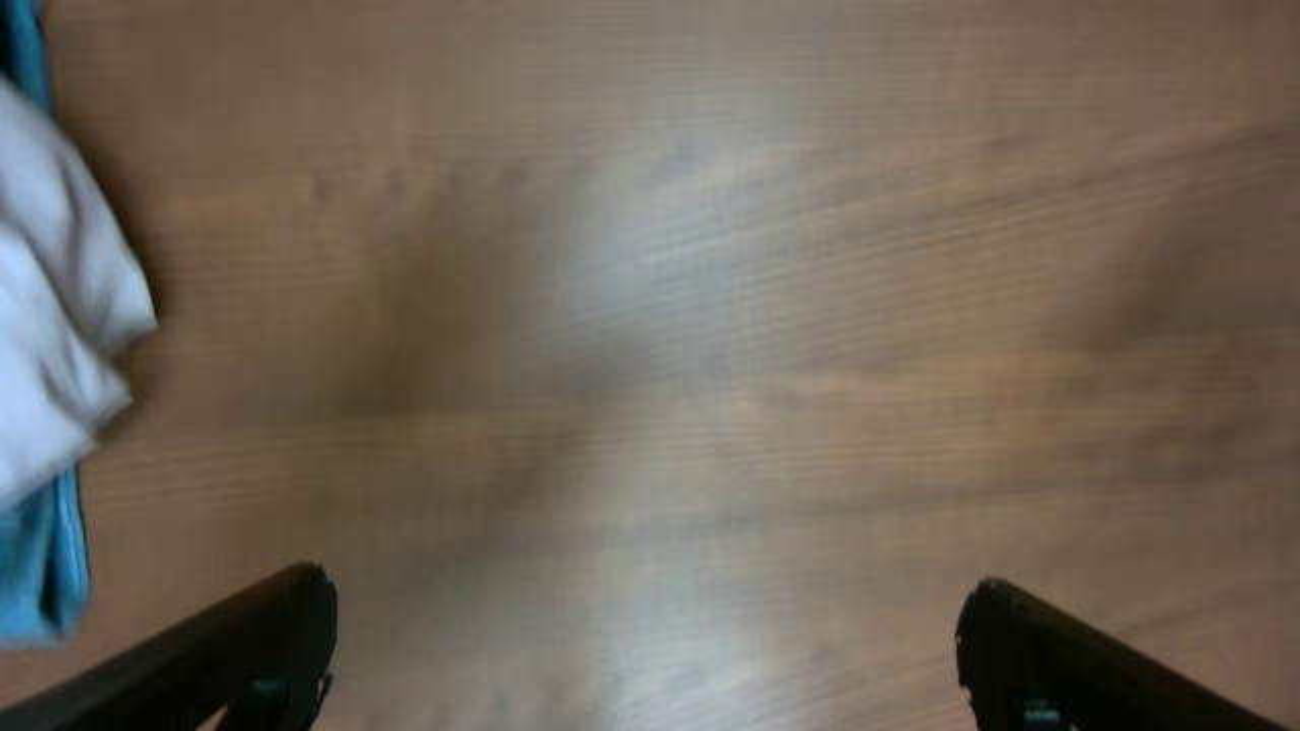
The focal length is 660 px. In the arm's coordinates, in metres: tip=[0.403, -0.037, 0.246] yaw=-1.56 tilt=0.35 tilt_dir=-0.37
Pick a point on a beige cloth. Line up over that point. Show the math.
Beige cloth: at (74, 293)
Spot straight below the gripper: (584, 369)
Gap right in the picture ≈ -0.201 m
Gap up in the picture ≈ 0.039 m
Picture right, in the arm's axes = (cos(yaw), sin(yaw)) = (cos(-1.56), sin(-1.56)) = (0.011, -1.000)
Picture up, in the arm's axes = (-sin(yaw), cos(yaw)) = (1.000, 0.011)
Move = gap right · picture right + gap up · picture up = -0.201 · (0.011, -1.000) + 0.039 · (1.000, 0.011) = (0.037, 0.201) m
Goal = tip + move = (0.403, -0.037) + (0.037, 0.201) = (0.440, 0.164) m
Distance to move = √(0.037² + 0.201²) = 0.204 m
Lined up before moving (within 0.02 m)? 0.204 ≥ 0.02, so no
